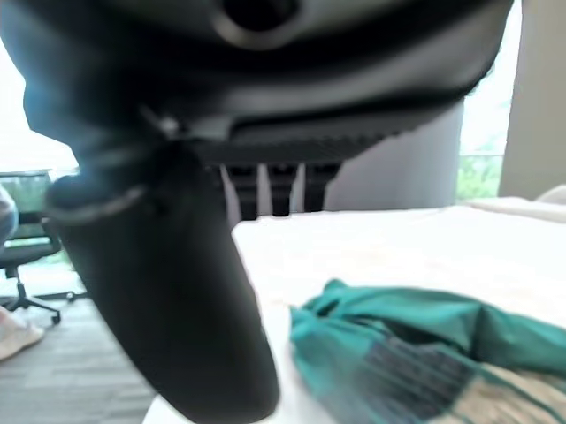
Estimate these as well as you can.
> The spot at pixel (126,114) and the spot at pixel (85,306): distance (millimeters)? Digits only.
2256
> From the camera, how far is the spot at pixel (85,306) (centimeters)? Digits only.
180.2
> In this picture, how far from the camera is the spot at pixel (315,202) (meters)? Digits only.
0.158
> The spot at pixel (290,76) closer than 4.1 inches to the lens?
Yes
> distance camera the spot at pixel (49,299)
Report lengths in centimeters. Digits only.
191.5
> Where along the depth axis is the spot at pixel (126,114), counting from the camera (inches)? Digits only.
2.2
